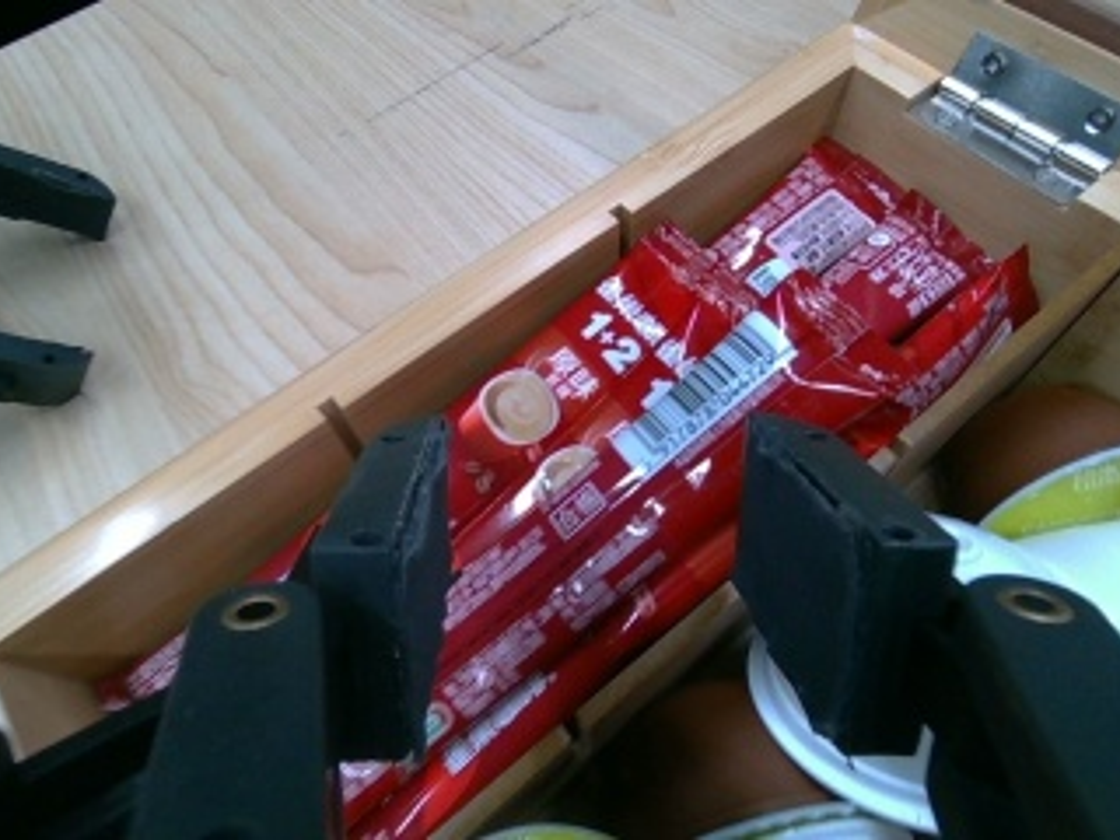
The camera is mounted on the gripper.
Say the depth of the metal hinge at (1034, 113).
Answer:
It's about 15.5 cm away.
